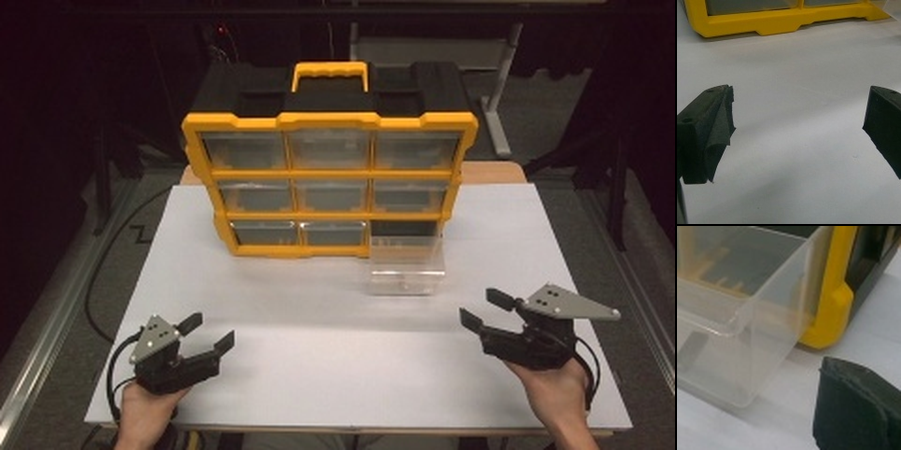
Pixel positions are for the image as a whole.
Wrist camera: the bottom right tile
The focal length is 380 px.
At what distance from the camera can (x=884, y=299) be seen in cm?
36.7

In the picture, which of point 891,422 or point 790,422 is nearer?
point 891,422

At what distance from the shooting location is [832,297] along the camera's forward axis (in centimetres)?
26.2

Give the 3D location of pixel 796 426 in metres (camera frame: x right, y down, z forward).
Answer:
(0.004, 0.056, 0.247)

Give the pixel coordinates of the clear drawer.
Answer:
(700,297)

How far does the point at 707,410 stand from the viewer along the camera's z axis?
0.247 metres

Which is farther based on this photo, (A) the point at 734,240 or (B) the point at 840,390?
(A) the point at 734,240

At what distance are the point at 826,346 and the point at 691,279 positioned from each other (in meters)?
0.113

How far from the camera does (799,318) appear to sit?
0.821 ft

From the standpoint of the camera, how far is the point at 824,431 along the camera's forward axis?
4.27 inches

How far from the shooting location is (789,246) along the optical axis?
0.741ft

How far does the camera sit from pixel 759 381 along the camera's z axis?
223mm

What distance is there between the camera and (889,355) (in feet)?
1.015

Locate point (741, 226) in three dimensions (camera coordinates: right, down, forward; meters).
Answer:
(-0.028, -0.065, 0.231)

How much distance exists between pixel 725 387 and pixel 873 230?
0.152m

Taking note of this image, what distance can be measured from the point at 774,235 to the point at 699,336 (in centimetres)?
7.3

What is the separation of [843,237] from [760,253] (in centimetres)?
4.7

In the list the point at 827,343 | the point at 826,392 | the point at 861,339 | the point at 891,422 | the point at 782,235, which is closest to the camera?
the point at 891,422
